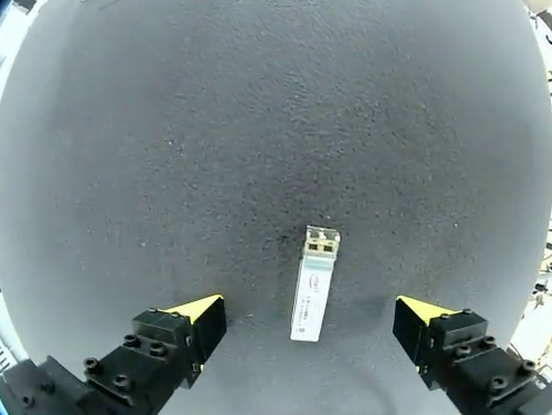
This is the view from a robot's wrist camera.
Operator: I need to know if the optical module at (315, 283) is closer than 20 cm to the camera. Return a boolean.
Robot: True
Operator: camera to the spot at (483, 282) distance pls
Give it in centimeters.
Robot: 9.8 cm.
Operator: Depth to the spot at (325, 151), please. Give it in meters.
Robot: 0.099 m.
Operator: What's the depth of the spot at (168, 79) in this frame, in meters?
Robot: 0.100 m.
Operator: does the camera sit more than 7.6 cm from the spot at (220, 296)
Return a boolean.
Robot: True
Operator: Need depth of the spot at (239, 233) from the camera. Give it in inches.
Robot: 4.1 in.
